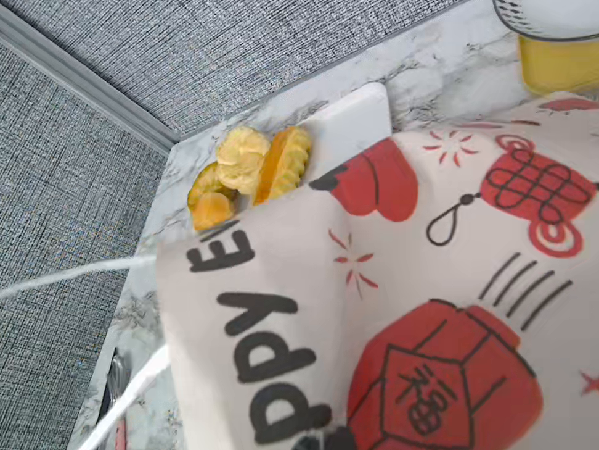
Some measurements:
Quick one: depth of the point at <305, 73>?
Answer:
73.2 cm
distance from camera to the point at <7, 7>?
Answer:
74.4 cm
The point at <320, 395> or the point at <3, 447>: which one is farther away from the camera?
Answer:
the point at <3, 447>
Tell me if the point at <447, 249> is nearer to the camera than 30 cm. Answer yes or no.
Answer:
yes
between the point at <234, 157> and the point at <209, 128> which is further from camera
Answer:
the point at <209, 128>
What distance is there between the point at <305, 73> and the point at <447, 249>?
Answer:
62.9 cm
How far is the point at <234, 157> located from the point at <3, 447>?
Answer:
55.3 cm
